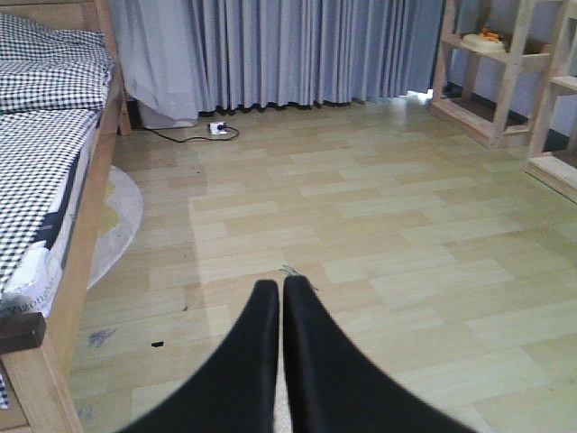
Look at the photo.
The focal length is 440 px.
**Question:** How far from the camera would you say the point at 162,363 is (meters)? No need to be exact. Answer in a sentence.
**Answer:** The photo places the point at 162,363 at a depth of 1.2m.

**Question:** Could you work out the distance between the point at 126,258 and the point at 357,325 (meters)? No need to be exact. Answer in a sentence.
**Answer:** The distance separating the point at 126,258 and the point at 357,325 is roughly 0.9m.

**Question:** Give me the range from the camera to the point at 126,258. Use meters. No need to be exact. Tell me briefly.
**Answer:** The point at 126,258 is at a depth of 1.6m.

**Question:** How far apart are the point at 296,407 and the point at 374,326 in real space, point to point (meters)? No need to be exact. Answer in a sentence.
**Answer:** From the point at 296,407 to the point at 374,326 it is 1.3m.

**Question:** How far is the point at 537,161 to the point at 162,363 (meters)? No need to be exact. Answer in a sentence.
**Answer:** From the point at 537,161 to the point at 162,363 it is 2.0m.

